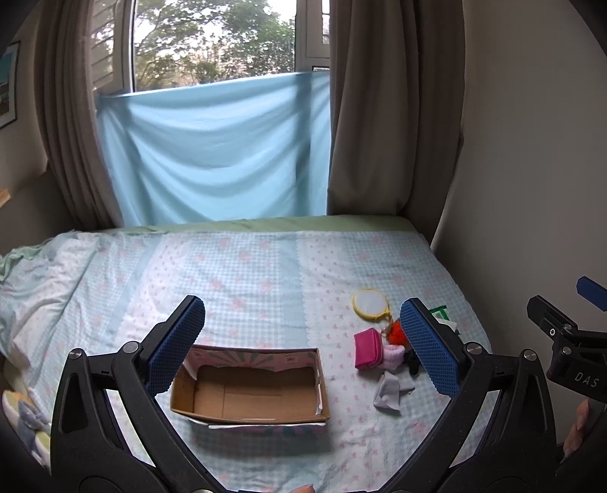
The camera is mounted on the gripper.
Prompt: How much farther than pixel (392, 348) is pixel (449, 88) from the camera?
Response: Around 176 mm.

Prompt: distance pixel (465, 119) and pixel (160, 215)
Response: Around 1635 mm.

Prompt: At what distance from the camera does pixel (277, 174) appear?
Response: Around 1132 mm.

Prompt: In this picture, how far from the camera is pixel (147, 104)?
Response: Around 825 mm.

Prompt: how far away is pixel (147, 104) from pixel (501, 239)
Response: Around 1622 mm.

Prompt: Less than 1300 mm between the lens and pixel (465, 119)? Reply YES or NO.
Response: YES.

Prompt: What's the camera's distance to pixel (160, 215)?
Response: Around 1187 mm.

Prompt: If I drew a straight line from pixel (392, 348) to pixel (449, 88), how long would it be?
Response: Around 965 mm.

